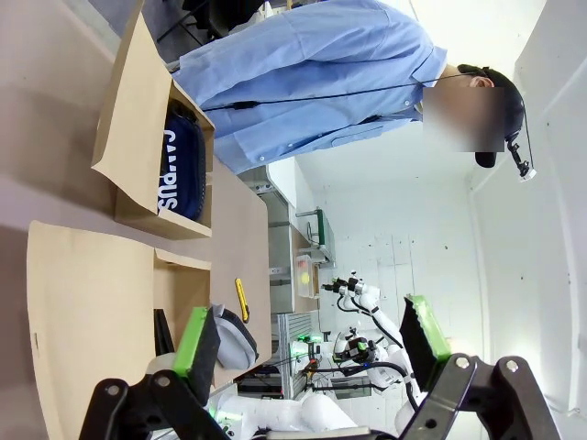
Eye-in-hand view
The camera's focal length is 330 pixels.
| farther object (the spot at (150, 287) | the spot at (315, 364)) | The spot at (315, 364). |
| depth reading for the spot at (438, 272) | 332 cm. |
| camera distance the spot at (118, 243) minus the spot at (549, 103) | -145 cm. |
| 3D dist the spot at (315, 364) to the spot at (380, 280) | 138 cm. |
